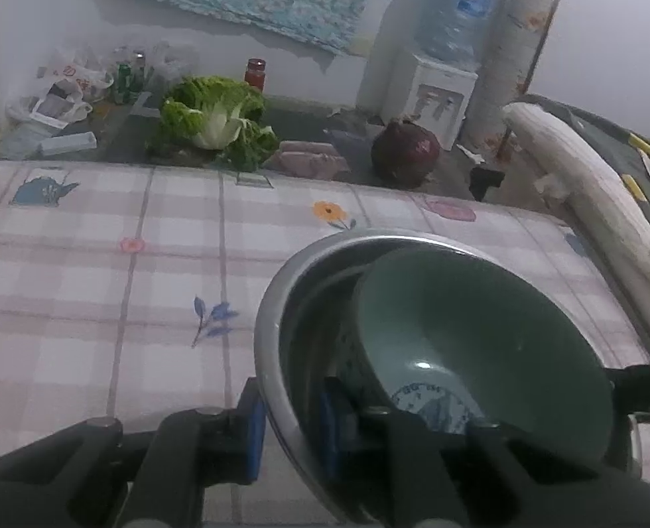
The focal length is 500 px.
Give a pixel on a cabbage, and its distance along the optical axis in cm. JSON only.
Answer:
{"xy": [216, 125], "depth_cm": 61.5}

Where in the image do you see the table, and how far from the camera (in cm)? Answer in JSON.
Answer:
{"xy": [57, 271], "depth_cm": 34.6}

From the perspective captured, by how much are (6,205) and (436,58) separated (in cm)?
176.5

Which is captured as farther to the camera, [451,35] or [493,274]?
[451,35]

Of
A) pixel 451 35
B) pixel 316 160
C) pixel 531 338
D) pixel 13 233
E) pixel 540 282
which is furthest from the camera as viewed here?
pixel 451 35

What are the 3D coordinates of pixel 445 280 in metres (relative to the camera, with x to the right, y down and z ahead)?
(0.052, 0.007, 0.209)

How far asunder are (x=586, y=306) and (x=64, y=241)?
0.516 meters

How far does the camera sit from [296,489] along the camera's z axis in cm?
26.1

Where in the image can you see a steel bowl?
(282, 324)

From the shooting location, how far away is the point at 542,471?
0.077m

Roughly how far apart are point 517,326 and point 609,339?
12.62 inches

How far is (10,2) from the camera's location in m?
1.217

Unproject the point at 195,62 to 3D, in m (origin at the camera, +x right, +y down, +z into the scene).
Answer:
(-0.527, -0.842, 1.893)

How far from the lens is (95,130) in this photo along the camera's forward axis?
150.6 cm

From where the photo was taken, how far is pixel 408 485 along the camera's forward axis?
0.072 m

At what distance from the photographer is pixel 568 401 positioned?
0.581ft

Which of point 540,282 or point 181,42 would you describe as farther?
point 181,42

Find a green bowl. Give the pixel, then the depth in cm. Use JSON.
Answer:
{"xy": [475, 337], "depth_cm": 20.6}

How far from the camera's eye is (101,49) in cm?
179.2

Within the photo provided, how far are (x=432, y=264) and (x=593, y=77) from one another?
7.801 feet

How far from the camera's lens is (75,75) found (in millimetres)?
1562
